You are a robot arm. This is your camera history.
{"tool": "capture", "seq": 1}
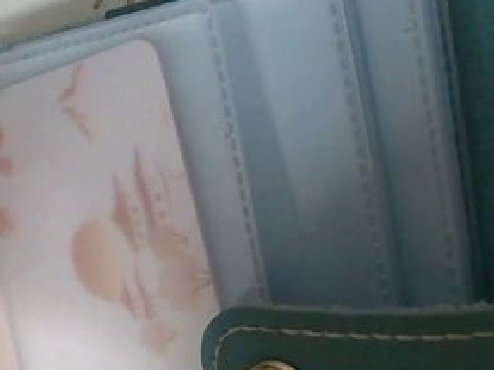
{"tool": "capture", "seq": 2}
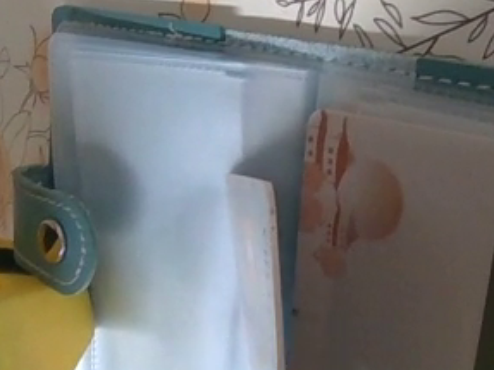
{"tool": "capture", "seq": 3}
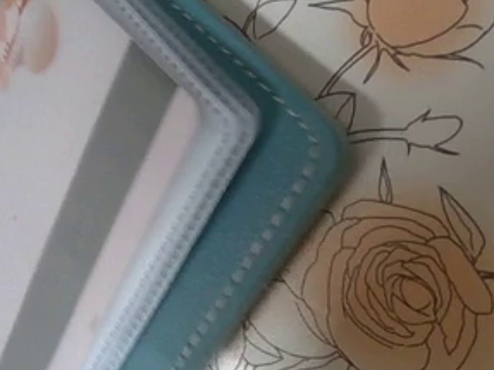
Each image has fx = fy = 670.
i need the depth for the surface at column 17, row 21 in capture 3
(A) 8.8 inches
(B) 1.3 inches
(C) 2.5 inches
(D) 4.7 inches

D

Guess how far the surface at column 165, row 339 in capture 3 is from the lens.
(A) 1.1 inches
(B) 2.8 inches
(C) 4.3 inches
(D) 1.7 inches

C

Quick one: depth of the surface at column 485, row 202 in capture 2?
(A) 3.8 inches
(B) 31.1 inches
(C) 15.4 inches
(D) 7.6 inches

A

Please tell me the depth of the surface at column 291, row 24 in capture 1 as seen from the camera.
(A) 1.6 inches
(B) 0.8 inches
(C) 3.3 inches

C

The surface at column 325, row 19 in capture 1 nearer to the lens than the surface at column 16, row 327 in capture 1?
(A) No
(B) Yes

B

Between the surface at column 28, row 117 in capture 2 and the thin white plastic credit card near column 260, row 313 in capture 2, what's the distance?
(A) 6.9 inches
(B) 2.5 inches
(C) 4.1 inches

C

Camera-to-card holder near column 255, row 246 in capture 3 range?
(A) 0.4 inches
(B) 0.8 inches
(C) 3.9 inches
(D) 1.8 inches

C

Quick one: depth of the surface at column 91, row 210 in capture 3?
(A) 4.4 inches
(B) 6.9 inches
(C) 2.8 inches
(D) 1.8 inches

A

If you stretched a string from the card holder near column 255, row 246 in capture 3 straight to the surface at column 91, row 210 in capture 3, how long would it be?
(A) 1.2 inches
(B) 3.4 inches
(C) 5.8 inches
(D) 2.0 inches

A

